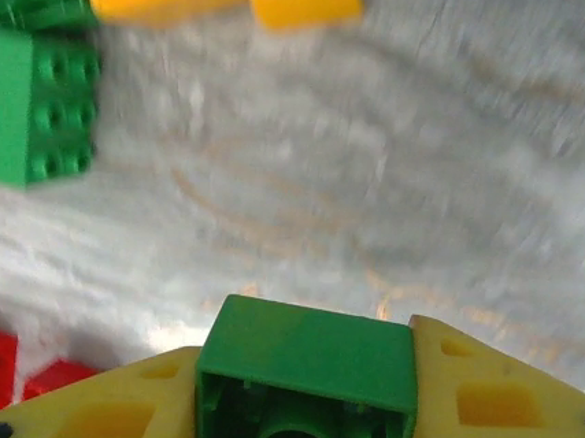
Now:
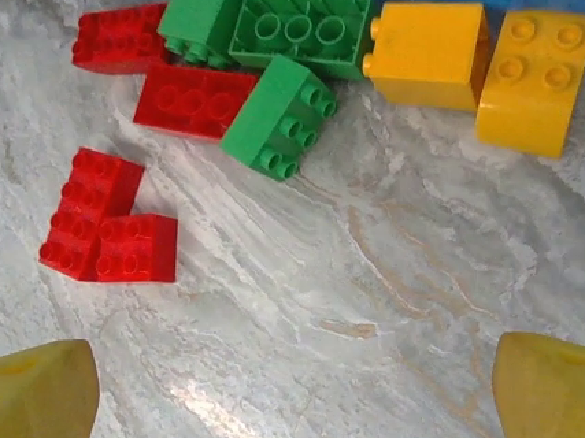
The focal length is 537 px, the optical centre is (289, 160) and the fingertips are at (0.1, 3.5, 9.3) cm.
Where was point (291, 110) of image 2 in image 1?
[39, 95]
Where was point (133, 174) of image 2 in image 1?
out of view
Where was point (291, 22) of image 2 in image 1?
out of view
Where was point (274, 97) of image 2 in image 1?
[8, 90]
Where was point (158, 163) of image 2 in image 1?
out of view
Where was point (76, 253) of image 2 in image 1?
out of view
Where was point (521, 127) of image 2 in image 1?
out of view
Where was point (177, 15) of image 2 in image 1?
out of view
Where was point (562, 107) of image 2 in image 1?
out of view
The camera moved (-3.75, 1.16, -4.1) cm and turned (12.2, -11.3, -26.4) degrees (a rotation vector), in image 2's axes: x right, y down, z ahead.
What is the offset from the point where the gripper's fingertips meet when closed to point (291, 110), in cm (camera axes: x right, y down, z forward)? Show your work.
Match in image 1: (39, 95)
Lens distortion: small
With the camera's turn undone = (39, 95) rotated by (-12.2, 11.3, 26.4) degrees = (184, 134)
Disparity in x = 184 - 291 = -107 px
Pixels from centre = 184 - 289 = -105 px
Depth = (focal length * move right - pixels from centre * move ahead) / disparity = (537 * (-3.75) - (-105) * (-4.1)) / (-107) = (-2013.75 - 430.5) / (-107) = -2444.25 / (-107) = 22.8 cm
Right of the camera = (x - centre x) * depth / focal length = (291 - 289) * 22.8 / 537 = 0.1 cm
Down from the camera = (y - centre y) * depth / focal length = (110 - 160) * 22.8 / 537 = -2.1 cm
Offset = (right, down, depth) - fingertips = (0.1, -2.1, 22.8) - (0.1, 3.5, 9.3) = (0.0, -5.6, 13.5) cm
If I closed now, would that point be between the fingertips? no
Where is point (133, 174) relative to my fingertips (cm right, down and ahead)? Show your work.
Match in image 1: out of view, so can't triangulate
Depth by eye: about 27.8 cm
Right of the camera = (x - centre x) * depth / focal length = (133 - 289) * 27.8 / 537 = -8.1 cm
Down from the camera = (y - centre y) * depth / focal length = (174 - 160) * 27.8 / 537 = 0.7 cm
Offset = (right, down, depth) - fingertips = (-8.1, 0.7, 27.8) - (0.1, 3.5, 9.3) = (-8.2, -2.8, 18.5) cm
If I closed now, would that point be between the fingertips? no
